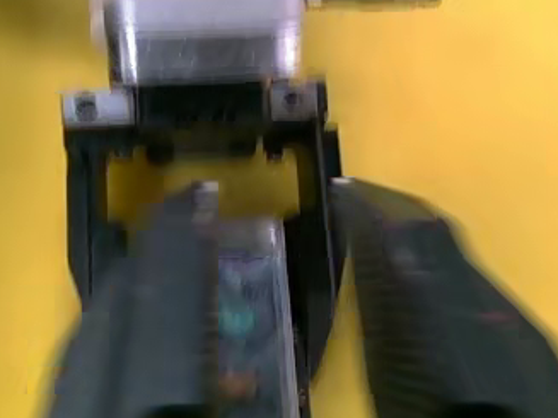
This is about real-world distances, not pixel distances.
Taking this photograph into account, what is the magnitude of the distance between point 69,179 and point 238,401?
0.252 feet

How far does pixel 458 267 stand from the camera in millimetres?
76

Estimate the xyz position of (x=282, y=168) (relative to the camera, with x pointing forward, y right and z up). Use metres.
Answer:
(0.221, 0.001, 0.014)

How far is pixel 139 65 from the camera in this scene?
0.455 feet

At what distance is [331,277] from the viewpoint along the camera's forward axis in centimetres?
19.1

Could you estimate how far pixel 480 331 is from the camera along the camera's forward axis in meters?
0.070

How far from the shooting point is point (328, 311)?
0.623 ft

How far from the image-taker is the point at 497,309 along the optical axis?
7.2 cm

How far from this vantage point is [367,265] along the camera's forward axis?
87mm

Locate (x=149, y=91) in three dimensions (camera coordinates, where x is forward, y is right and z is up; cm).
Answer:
(17.1, -3.4, 3.1)

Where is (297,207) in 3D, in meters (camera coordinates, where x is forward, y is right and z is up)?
(0.216, 0.006, 0.001)

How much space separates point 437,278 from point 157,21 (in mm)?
86

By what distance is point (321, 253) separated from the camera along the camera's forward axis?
190mm

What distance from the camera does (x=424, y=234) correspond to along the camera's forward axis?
81mm

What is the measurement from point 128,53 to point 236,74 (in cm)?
2.4

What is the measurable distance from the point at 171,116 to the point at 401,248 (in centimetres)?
11.0
